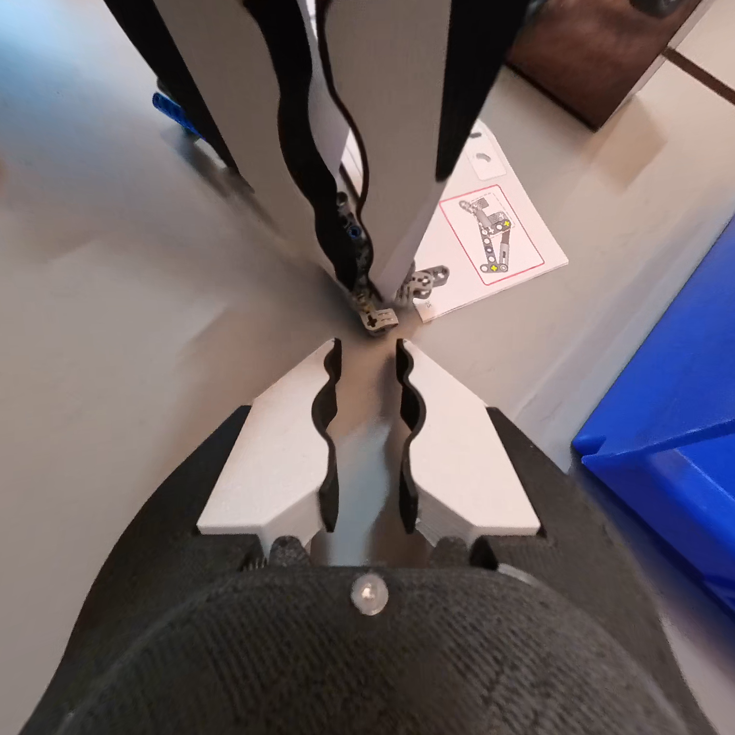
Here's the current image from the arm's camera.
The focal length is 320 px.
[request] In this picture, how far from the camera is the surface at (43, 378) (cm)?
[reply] 13.7
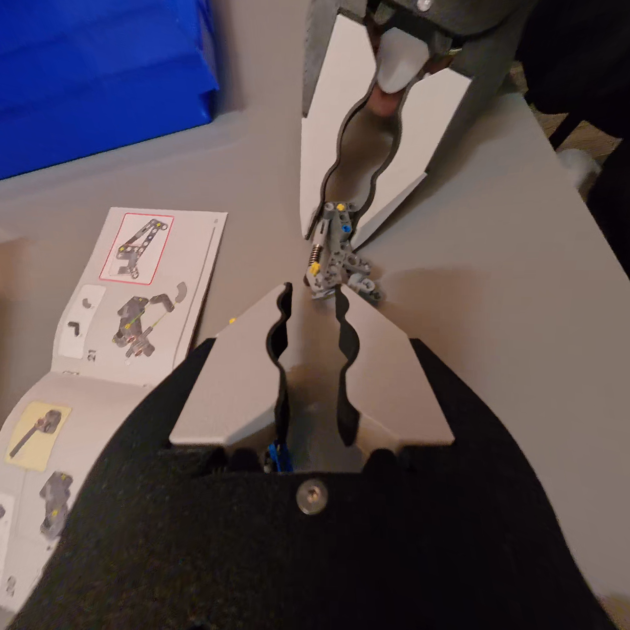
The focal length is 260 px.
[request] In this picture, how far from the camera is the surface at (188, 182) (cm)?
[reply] 21.6
